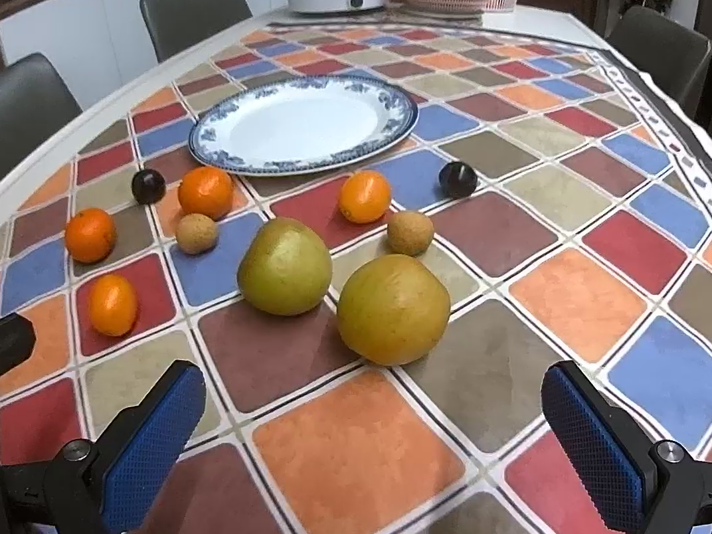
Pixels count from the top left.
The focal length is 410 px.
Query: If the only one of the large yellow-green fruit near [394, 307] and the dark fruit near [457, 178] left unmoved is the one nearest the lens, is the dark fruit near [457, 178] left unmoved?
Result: no
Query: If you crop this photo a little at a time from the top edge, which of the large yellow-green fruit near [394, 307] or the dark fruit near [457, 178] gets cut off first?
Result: the dark fruit
